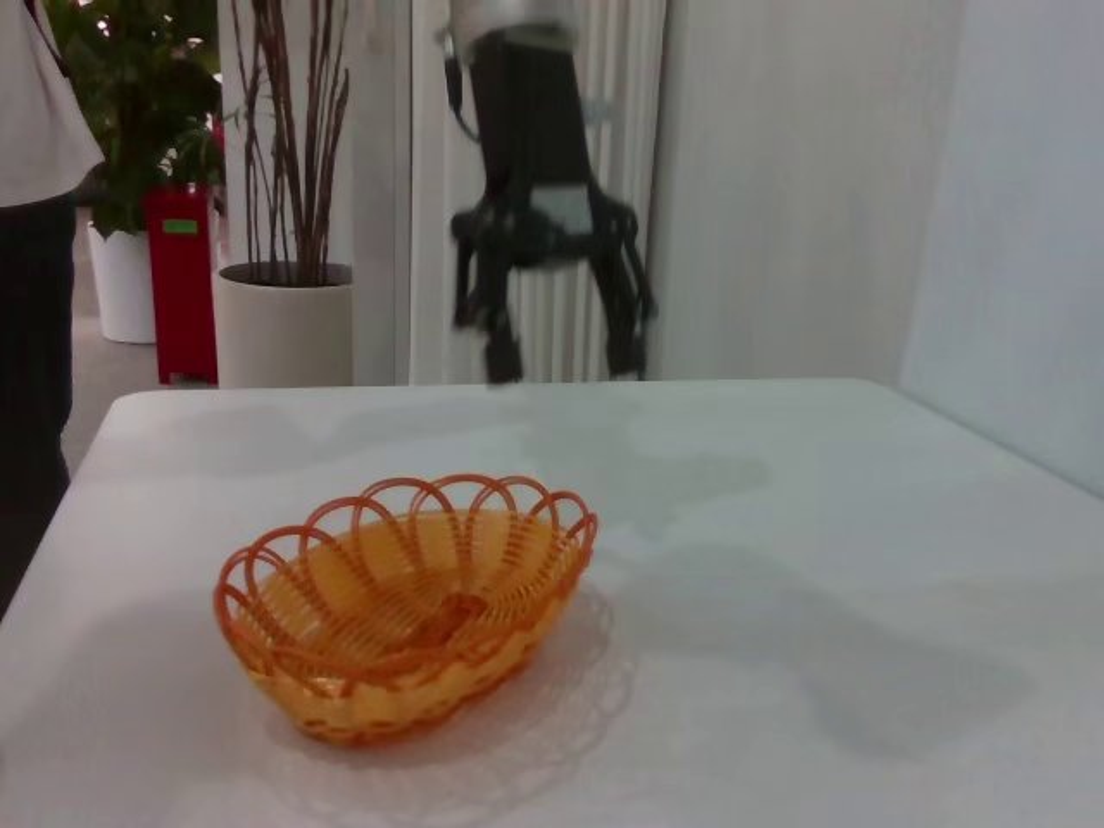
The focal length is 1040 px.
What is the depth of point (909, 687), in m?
0.420
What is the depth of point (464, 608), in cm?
45.1
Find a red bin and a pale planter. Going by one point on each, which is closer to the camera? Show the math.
Red bin: pixel (181, 276), depth ≈ 289.0 cm
Pale planter: pixel (283, 318), depth ≈ 222.4 cm
Comparison: 222.4 < 289.0
Closer to the camera: pale planter
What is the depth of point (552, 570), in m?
0.448
